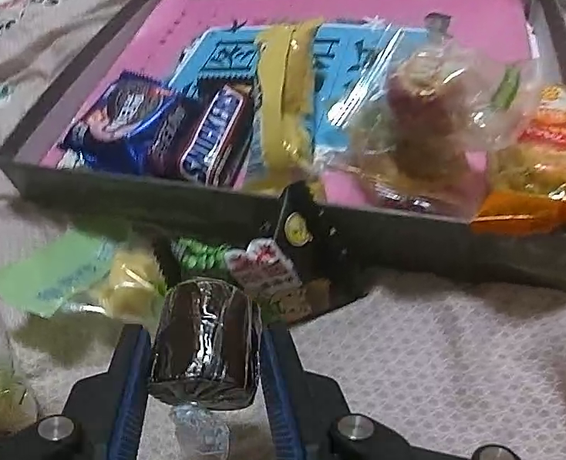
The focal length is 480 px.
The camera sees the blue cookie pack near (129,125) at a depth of 9.0 inches.
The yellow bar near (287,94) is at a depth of 8.5 inches.
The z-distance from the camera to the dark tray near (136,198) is 8.2 inches.
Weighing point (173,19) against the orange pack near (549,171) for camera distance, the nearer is the orange pack near (549,171).
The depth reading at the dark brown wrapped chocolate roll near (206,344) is 4.2 inches.
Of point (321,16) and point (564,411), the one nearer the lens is point (564,411).
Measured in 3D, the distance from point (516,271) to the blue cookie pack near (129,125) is 7.6 inches.
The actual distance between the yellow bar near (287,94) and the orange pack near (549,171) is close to 4.9 inches.
